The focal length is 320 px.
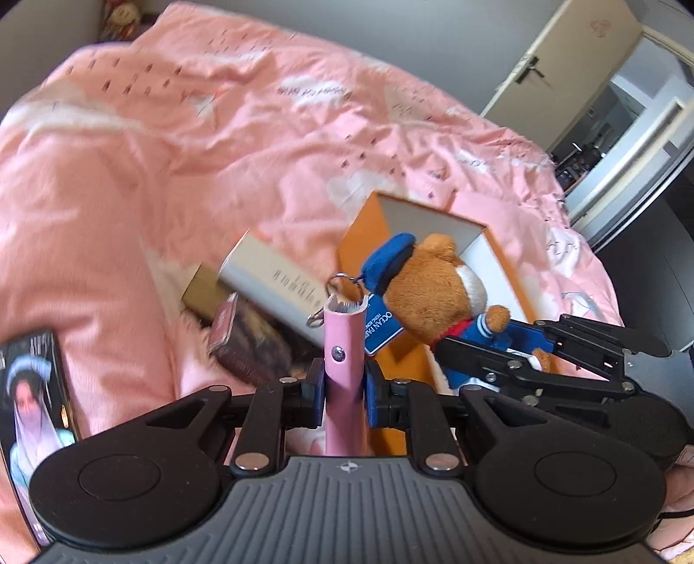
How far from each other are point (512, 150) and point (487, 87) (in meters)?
1.061

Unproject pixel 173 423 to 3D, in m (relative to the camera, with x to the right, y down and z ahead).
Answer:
(-0.049, 0.037, 0.075)

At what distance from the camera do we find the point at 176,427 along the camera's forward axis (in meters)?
0.075

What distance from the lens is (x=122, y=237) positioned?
237 mm

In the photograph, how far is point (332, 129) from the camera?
639mm

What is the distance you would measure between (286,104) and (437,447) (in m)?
0.723

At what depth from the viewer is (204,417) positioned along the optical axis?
7.4cm

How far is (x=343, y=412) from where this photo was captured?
12.8cm

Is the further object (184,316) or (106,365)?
(184,316)

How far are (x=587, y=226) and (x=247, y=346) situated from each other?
2.403 m

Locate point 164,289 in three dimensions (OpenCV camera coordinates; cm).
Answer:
(-19.6, -0.1, 30.6)

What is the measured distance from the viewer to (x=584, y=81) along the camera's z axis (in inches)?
61.54

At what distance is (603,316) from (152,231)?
0.786m

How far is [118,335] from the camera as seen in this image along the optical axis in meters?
0.182

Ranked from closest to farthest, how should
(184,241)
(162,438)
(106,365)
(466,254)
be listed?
(162,438)
(106,365)
(184,241)
(466,254)

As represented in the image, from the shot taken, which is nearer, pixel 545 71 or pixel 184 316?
pixel 184 316

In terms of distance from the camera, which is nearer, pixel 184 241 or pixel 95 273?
pixel 95 273

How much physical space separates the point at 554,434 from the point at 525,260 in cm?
58.9

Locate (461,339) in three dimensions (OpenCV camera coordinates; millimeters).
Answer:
(61, 27, 167)

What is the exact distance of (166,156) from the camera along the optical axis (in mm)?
369

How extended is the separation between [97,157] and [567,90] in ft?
8.922

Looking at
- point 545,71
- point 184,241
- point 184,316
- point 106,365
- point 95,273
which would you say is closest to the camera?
point 106,365

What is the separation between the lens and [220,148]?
1.428ft
